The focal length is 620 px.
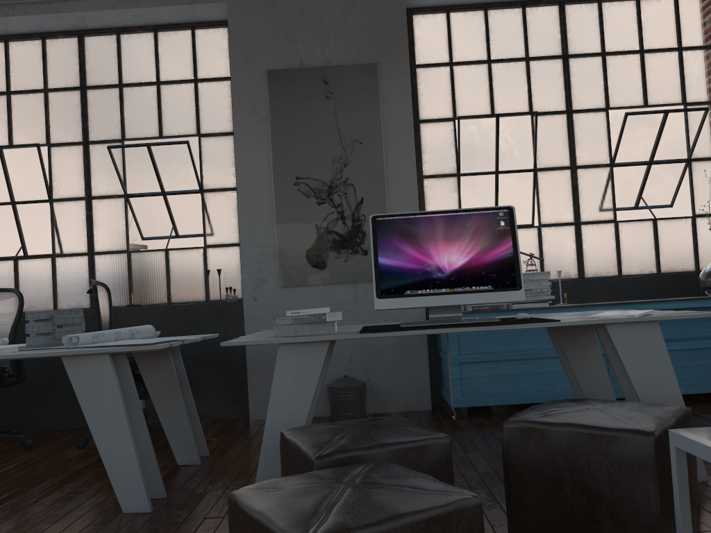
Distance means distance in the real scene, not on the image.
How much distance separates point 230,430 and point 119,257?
1748 millimetres

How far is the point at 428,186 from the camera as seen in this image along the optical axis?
194 inches

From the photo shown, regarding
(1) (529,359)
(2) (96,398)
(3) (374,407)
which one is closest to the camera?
(2) (96,398)

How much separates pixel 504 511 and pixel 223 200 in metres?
3.45

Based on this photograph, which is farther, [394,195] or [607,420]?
[394,195]

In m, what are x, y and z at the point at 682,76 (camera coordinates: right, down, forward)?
(2.62, -1.65, 4.92)

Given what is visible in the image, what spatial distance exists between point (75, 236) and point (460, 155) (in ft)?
10.4

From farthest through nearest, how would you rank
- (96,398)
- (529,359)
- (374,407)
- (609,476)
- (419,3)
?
(419,3) → (374,407) → (529,359) → (96,398) → (609,476)

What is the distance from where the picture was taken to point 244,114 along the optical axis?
15.3 ft

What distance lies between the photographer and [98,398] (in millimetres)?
2606

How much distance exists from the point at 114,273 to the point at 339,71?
7.83 feet

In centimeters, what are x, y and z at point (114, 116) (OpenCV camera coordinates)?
(-196, -135, 499)

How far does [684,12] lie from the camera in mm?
4950

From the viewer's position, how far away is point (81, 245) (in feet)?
16.3

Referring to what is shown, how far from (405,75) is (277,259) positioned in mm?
1688

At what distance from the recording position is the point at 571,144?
4907mm

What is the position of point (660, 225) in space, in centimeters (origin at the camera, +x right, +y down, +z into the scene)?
(243, -47, 490)

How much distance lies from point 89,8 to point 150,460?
12.0 ft

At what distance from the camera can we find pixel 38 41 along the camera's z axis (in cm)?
502

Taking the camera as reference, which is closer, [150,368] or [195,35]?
[150,368]

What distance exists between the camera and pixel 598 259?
16.1ft

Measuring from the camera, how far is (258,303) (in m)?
4.60

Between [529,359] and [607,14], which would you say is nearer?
[529,359]
